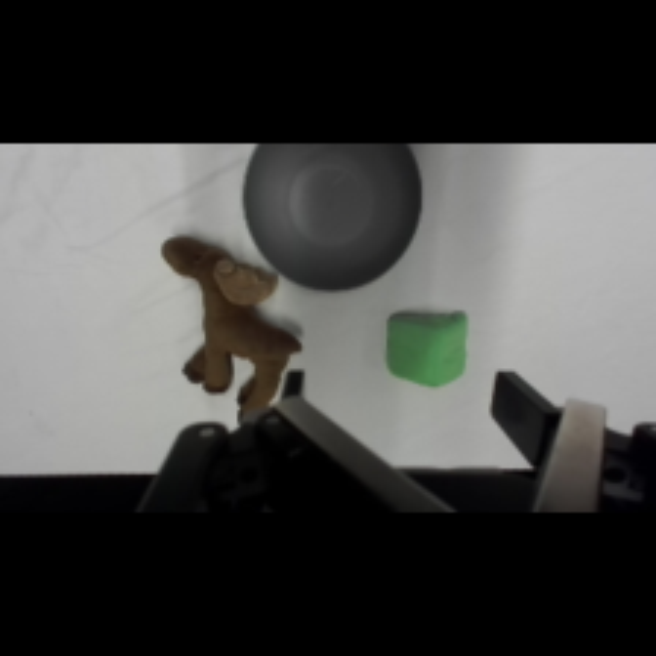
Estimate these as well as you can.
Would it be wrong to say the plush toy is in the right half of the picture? Yes.
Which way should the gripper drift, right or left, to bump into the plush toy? Left.
